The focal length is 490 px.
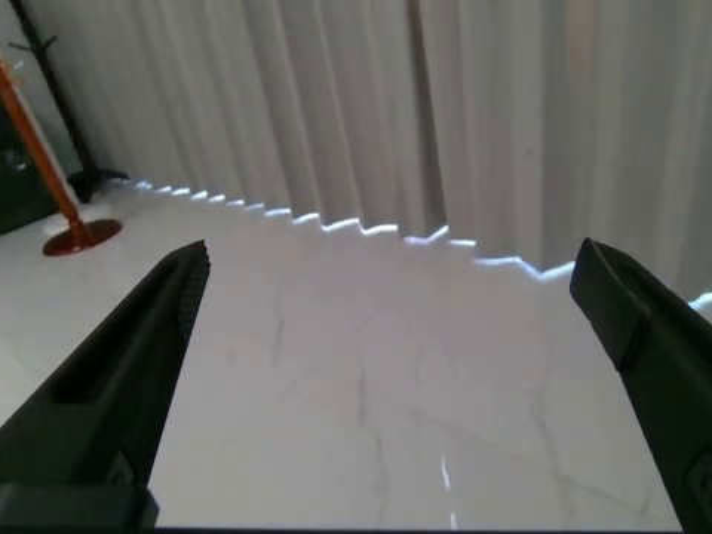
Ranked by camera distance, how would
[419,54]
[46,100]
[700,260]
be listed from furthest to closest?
1. [46,100]
2. [419,54]
3. [700,260]

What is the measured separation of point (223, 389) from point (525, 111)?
3.572ft

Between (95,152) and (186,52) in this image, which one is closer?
(186,52)

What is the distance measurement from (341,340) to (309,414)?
0.849 ft

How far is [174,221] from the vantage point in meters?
2.302

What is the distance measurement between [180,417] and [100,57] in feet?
7.223

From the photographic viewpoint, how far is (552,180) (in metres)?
1.333

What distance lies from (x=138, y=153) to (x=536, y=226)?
2.351m

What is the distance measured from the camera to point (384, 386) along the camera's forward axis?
115.9cm

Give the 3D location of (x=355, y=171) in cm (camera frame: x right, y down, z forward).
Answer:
(-0.4, -35.4, 178.6)

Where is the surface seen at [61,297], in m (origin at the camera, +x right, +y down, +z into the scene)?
(-1.150, 0.119, 1.848)

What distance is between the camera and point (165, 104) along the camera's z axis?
2.391 metres

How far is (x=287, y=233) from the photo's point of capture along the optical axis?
1962 millimetres

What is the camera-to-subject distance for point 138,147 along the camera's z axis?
276.8cm

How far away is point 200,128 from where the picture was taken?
89.32 inches

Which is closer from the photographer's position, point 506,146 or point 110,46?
point 506,146

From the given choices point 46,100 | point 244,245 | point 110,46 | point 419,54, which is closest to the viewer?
point 419,54

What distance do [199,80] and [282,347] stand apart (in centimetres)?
137.5

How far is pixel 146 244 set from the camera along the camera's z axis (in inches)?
84.20

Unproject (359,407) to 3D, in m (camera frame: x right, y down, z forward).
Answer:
(0.008, 0.327, 1.116)

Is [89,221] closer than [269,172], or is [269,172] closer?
[269,172]

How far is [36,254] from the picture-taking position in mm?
2269

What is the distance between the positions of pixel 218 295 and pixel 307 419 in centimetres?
69.1
